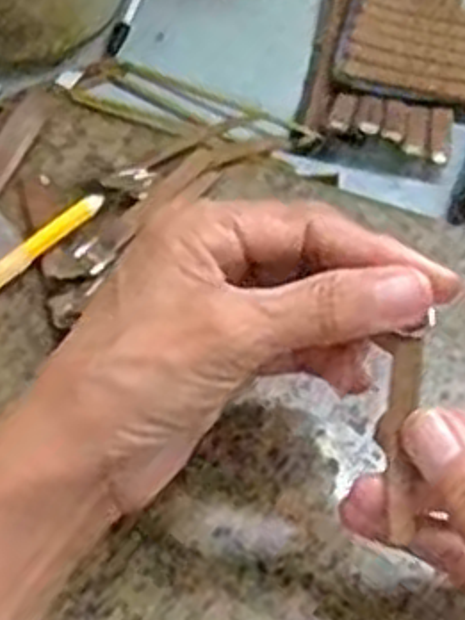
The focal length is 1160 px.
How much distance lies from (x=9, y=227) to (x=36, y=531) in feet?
0.511

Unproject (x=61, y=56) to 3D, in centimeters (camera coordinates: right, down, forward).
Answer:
(-7.7, -11.5, 51.8)

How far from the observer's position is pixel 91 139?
47.5 cm

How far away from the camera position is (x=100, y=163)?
0.468 meters

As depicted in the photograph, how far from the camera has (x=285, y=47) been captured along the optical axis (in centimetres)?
55.2

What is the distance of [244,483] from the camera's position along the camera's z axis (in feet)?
1.296

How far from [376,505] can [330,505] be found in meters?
0.065

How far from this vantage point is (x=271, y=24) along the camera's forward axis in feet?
1.832

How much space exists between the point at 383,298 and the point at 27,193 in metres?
0.185

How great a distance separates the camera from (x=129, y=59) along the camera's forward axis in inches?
21.18

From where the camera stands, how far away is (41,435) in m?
0.322

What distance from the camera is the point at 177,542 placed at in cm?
38.2

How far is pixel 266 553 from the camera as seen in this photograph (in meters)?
0.382

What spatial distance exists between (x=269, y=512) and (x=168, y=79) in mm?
231

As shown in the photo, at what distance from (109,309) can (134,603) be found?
3.88 inches

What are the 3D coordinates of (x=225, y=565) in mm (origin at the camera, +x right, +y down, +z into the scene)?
(-2, 81, 379)

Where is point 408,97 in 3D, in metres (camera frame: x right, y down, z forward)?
(0.080, -0.096, 0.519)
